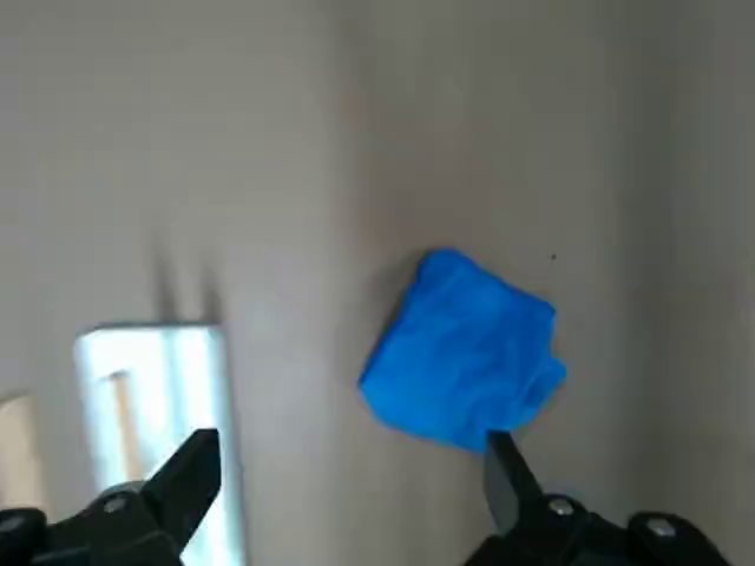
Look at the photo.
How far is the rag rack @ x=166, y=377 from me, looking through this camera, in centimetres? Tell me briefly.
The camera is 35 cm from the rag rack @ x=166, y=377.

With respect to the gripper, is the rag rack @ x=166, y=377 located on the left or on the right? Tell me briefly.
I'm going with left.

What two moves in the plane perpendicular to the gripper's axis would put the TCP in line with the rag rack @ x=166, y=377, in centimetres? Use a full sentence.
It's 16 cm to the left and 4 cm down in the gripper's frame.

